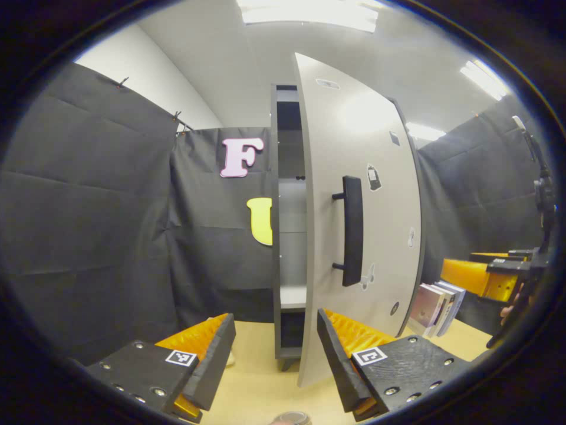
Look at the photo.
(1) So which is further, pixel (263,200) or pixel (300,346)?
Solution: Pixel (263,200)
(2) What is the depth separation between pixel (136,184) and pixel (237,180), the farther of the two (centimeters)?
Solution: 37.0 centimeters
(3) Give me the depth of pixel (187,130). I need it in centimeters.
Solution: 126.3 centimeters
